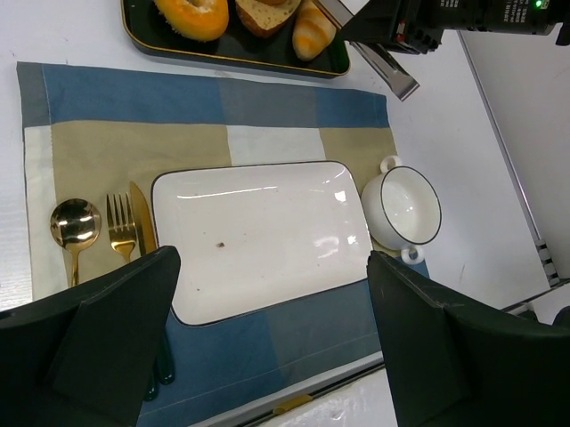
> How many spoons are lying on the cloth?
Just one
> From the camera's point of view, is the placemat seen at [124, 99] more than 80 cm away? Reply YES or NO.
NO
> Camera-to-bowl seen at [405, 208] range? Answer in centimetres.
approximately 49.4 cm
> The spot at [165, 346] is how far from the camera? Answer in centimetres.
approximately 32.0 cm
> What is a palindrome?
A palindrome is a word or phrase that reads the same forwards and backwards, such as "level".
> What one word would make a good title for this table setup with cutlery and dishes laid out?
Mealtime
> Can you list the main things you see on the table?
There is a dark tray of bread, a patchwork placemat, a white rectangular plate, a white two-handled bowl, and a spoon, fork and knife.
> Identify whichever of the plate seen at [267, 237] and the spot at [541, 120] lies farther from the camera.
the spot at [541, 120]
